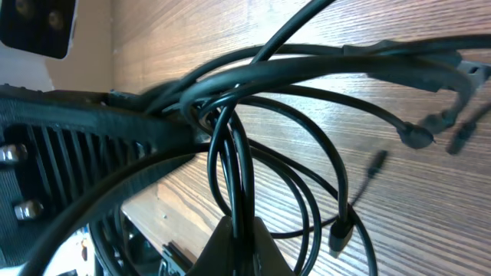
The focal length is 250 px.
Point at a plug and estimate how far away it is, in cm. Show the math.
Location: (416, 137)
Endpoints: (409, 147), (419, 127)
Size in the image = sqrt((419 - 409)**2 + (147 - 127)**2) = 22 px
Real size ~ 1.7 cm
Distance = focal length * real size / size in the image = 250 * 1.7 / 22 = 19.3 cm
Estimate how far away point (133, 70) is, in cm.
64.5
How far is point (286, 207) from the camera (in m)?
0.291
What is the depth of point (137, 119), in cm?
9.4
